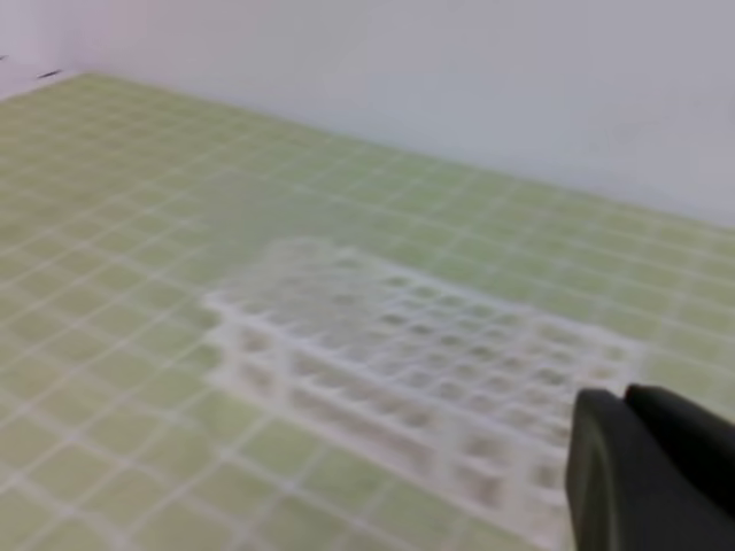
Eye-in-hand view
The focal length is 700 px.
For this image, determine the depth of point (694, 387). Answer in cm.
46.9

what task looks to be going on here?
Not clear, but it may involve the white rack, since nothing is visibly being held.

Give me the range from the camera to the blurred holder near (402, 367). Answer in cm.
47.6

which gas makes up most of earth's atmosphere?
Nitrogen

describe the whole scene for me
A white, grid-like rack sits on a green surface marked with pale crossing lines, with a plain whitish wall or panel behind it. A dark object, probably part of the gripper, pokes in at the lower right. The whole image is blurry, and a faint grayish see-through patch seems to cover the rack's left end.

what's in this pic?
A blurry white plastic rack with a grid of openings sits on a green surface with pale crossing lines, with a dark object at the lower right edge.

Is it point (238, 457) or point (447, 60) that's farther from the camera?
point (447, 60)

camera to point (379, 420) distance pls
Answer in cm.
43.1

